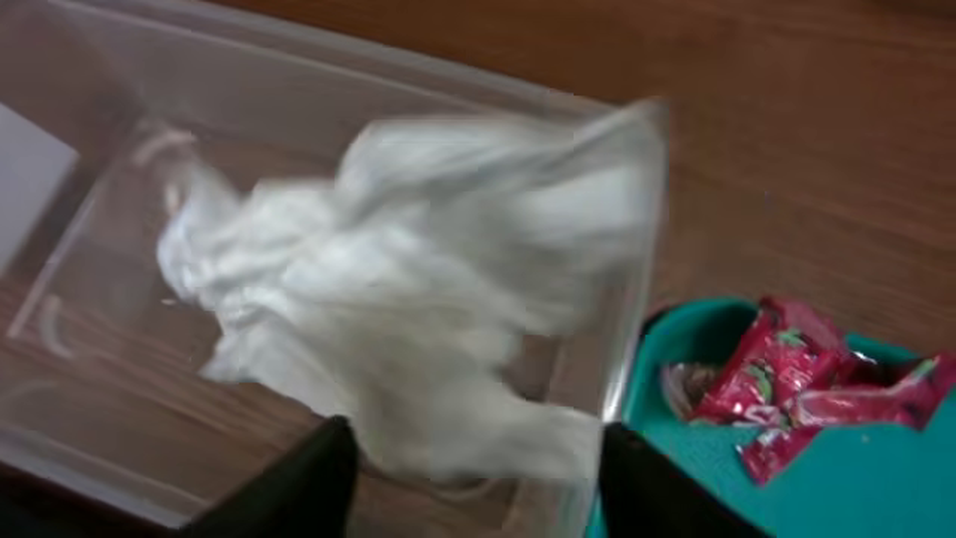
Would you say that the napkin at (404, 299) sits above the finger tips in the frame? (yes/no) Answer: yes
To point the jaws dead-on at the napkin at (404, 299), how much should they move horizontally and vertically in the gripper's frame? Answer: left: 3.7 cm, then down: 4.6 cm
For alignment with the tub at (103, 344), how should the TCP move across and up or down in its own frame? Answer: left: 21.2 cm, then down: 8.5 cm
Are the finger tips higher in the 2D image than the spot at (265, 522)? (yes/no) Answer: yes
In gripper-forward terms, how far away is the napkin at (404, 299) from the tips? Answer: about 13.8 cm
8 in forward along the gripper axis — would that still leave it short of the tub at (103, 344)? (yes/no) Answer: no
